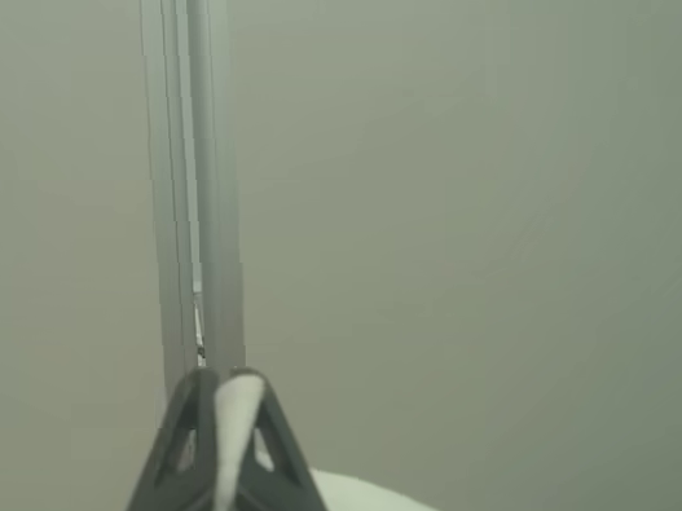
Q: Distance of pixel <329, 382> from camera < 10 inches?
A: No
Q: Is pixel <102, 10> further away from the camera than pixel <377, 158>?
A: No
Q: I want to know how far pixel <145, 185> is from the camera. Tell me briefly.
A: Looking through the camera, pixel <145, 185> is about 20.9 inches away.
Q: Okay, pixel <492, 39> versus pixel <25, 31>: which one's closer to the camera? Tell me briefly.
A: In the depth comparison of pixel <492, 39> and pixel <25, 31>, the closer one is pixel <25, 31>.
